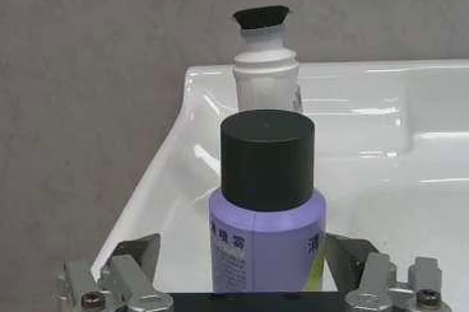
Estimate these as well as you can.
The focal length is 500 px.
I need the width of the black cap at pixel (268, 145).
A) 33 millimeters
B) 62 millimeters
A) 33 millimeters
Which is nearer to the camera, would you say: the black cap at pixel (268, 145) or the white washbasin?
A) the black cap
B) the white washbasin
A) the black cap
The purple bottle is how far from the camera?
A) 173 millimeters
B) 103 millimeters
A) 173 millimeters
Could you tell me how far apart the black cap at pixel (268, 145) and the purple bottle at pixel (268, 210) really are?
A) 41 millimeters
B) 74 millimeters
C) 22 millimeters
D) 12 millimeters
C) 22 millimeters
